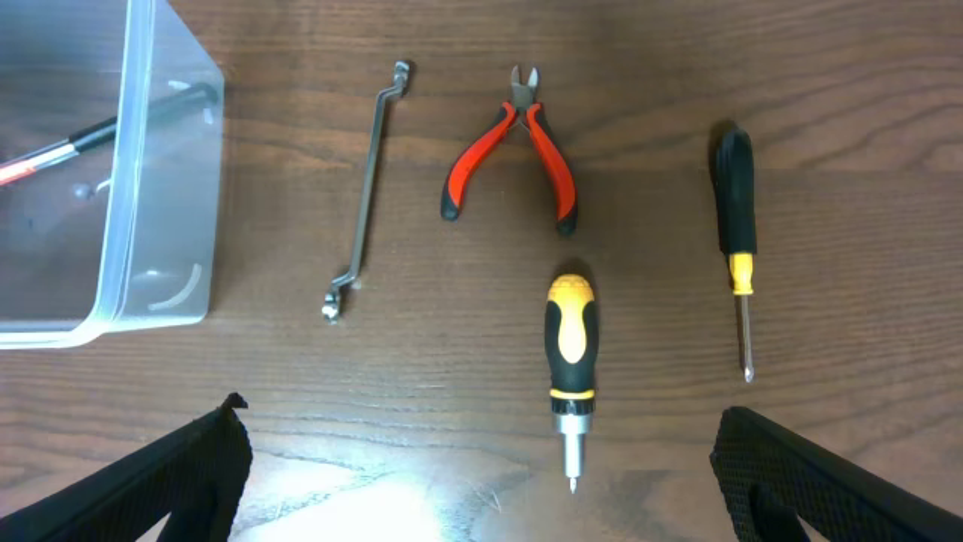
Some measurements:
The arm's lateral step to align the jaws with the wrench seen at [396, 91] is 0.052 meters left.
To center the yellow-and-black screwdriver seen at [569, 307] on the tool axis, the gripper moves 0.049 meters right and 0.057 meters down.
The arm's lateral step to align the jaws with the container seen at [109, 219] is 0.150 meters left.
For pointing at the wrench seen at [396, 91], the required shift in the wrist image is up.
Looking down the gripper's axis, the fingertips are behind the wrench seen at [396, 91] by 0.253 meters.
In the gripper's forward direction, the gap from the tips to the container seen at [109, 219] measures 0.114 meters.
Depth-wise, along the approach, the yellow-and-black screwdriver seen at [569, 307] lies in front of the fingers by 0.159 meters.
